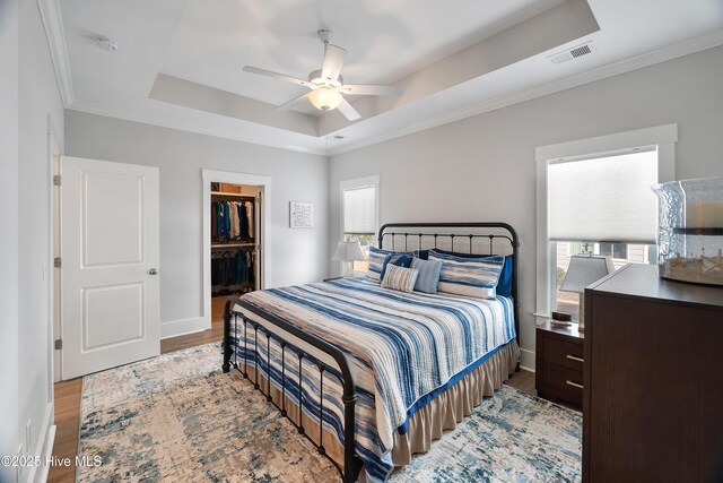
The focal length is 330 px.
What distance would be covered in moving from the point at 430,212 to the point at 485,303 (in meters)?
1.59

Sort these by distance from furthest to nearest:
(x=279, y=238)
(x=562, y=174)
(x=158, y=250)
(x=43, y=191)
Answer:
1. (x=279, y=238)
2. (x=158, y=250)
3. (x=562, y=174)
4. (x=43, y=191)

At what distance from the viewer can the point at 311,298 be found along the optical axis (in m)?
2.98

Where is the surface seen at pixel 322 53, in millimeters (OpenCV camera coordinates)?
(-376, -1808, 3178)

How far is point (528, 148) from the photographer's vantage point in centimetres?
322

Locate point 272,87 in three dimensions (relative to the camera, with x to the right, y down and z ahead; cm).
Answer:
(-104, -180, 386)

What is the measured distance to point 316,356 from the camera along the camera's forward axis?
6.61 feet

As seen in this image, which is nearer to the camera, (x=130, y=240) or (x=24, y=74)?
(x=24, y=74)

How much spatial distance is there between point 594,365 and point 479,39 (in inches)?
118

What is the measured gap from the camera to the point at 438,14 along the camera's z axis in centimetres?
257

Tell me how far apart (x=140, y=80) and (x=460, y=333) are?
11.7 ft

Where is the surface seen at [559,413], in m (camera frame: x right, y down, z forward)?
(1.49, 1.29, 2.47)

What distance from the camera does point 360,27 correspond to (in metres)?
2.76

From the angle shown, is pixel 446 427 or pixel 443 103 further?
pixel 443 103

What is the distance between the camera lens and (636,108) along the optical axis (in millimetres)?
2609

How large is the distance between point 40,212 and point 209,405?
1766 millimetres

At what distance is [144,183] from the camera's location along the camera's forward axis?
11.7 ft

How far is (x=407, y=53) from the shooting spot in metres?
3.15

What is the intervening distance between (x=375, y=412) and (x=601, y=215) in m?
2.52

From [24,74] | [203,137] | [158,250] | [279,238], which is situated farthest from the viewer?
[279,238]

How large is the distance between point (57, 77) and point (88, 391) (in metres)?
2.68

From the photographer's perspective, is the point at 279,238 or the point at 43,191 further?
the point at 279,238

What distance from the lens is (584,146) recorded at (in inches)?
112
